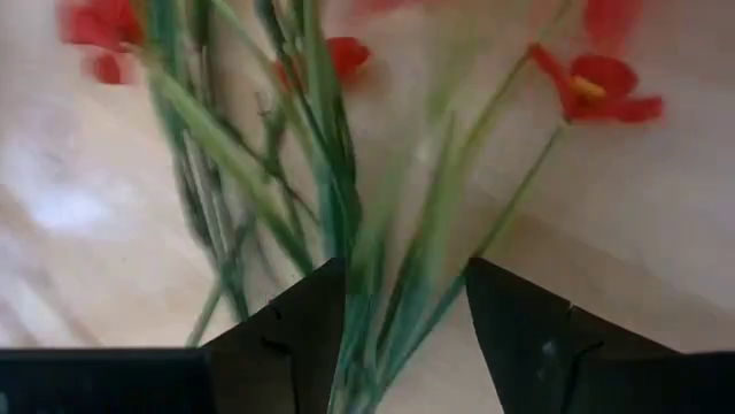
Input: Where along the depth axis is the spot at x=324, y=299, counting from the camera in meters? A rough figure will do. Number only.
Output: 0.08
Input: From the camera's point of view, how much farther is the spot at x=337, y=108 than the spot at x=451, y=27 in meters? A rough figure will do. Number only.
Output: 0.02
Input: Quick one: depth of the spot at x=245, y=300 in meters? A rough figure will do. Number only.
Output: 0.17
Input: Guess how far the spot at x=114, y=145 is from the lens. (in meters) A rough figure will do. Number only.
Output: 0.21
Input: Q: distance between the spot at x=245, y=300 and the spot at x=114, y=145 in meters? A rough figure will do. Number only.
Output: 0.12
